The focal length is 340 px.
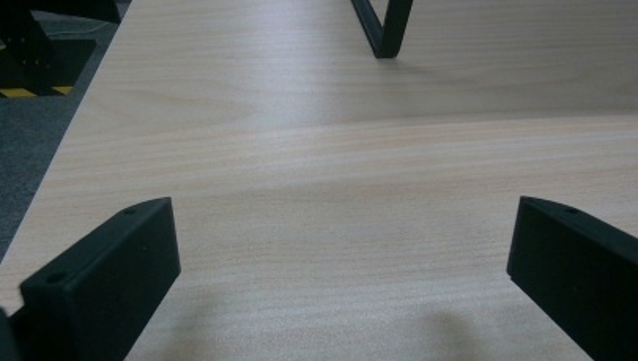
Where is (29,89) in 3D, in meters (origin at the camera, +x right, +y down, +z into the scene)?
(-0.927, -0.292, 1.071)

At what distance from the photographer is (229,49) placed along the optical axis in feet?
0.66

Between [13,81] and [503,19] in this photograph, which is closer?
[503,19]

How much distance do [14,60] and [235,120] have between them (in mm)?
1469

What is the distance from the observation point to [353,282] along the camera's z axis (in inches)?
4.39

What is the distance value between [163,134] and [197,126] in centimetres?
1.5

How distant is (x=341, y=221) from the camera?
0.13m

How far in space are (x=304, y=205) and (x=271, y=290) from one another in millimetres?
35

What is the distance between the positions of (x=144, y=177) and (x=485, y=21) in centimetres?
24.6

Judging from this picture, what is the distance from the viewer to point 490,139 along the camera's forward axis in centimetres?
16.2

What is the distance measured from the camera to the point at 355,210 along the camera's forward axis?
13.1cm

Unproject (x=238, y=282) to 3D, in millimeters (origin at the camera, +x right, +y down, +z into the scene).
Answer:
(-26, 33, 109)

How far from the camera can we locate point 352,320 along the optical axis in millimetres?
103

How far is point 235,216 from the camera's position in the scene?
0.12 metres

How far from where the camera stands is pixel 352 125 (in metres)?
0.16

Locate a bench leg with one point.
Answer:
(385,24)

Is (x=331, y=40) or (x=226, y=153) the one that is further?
(x=331, y=40)

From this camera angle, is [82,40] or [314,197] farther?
[82,40]
